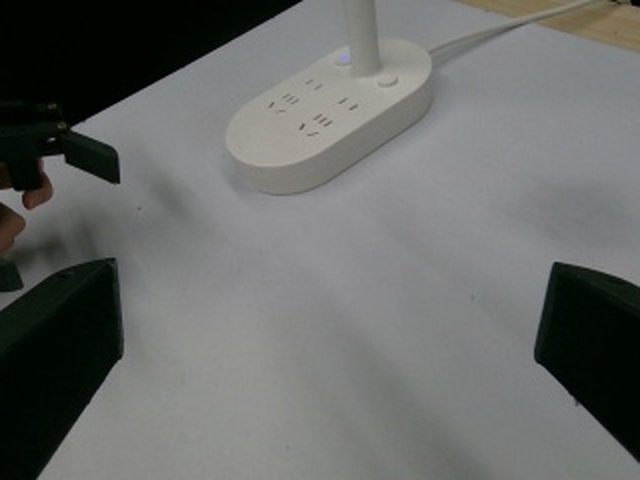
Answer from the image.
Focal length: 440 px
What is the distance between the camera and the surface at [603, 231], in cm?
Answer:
25.7 cm
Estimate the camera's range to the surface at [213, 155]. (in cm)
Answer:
37.7 cm
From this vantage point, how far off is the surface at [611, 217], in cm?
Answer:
26.2 cm
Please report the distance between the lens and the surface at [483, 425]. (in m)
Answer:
0.207 m
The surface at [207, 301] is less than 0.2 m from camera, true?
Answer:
no
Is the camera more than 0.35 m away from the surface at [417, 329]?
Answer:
no
